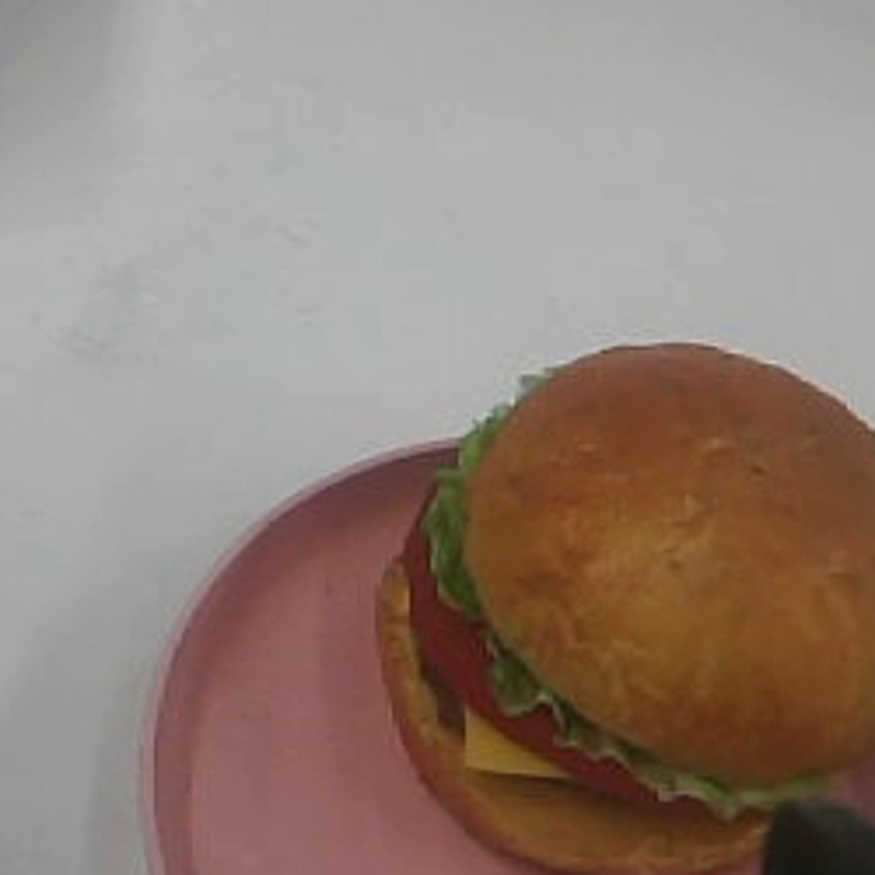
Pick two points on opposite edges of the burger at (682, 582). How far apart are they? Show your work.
Physical span: about 11.6 cm
Endpoints: (429, 790), (870, 428)
Span in pixels = sqrt((870 - 429)^2 + (790 - 428)^2) = 571 px
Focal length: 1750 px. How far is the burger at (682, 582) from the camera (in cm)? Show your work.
Distance from the camera = focal length * physical span / span in pixels = 1750 * 11.6 / 571 = 35.6 cm
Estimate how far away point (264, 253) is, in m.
0.52
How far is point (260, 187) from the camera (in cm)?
54.3
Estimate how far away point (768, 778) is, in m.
0.34
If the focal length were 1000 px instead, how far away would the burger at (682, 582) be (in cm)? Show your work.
Distance from the camera = focal length * physical span / span in pixels = 1000 * 11.6 / 571 = 20.3 cm
